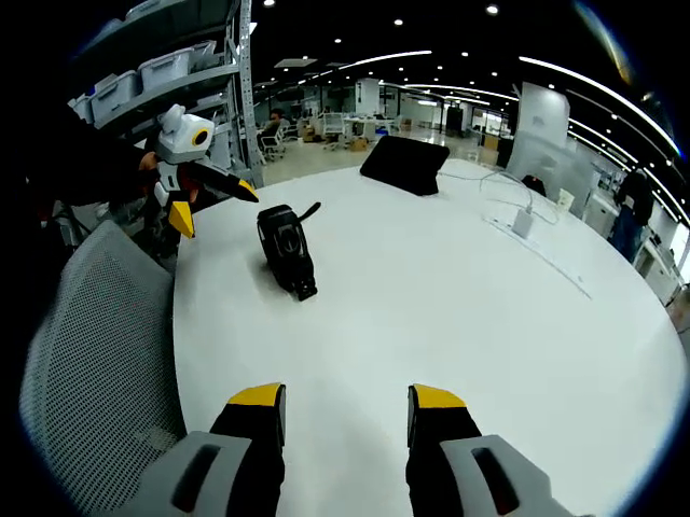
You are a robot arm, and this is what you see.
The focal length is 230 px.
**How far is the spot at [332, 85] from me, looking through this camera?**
432.6 centimetres.

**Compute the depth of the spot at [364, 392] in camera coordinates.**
17.5 centimetres.

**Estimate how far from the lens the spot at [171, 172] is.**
20.5 centimetres.

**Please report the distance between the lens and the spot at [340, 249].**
32.6 centimetres.

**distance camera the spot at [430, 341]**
21.0 centimetres.

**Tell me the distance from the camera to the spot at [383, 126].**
393.7 centimetres.

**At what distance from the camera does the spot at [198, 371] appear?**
18.3 centimetres.

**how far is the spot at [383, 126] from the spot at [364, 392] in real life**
493.4 centimetres.

